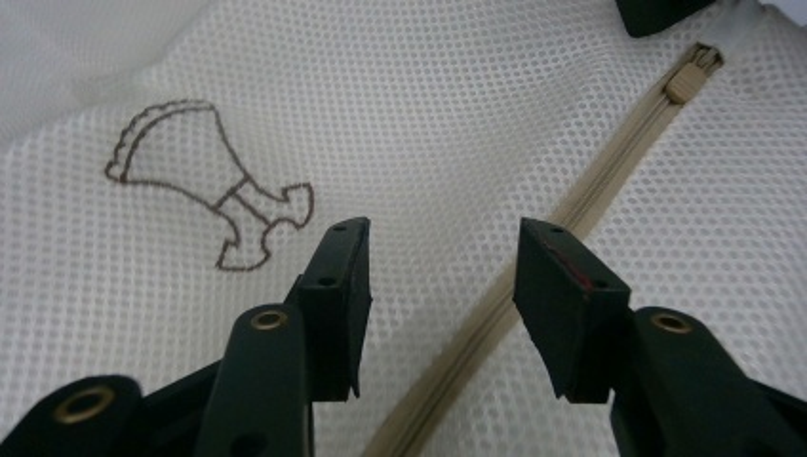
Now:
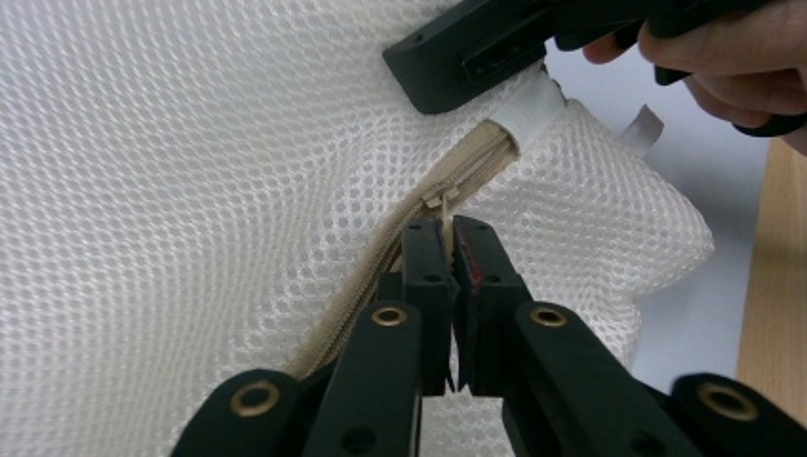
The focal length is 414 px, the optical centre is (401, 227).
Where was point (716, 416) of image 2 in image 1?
on the gripper
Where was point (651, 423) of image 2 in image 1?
on the gripper
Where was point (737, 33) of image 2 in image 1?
out of view
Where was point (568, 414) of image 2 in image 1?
on the gripper
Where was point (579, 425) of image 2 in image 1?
on the gripper
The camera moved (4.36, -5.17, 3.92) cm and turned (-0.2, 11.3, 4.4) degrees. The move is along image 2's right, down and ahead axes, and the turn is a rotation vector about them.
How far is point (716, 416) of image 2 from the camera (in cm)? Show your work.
In image 1: it moves with the camera, so can't triangulate
Estimated depth ≈ 5.4 cm
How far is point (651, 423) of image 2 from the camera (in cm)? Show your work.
In image 1: it moves with the camera, so can't triangulate
Estimated depth ≈ 4.9 cm
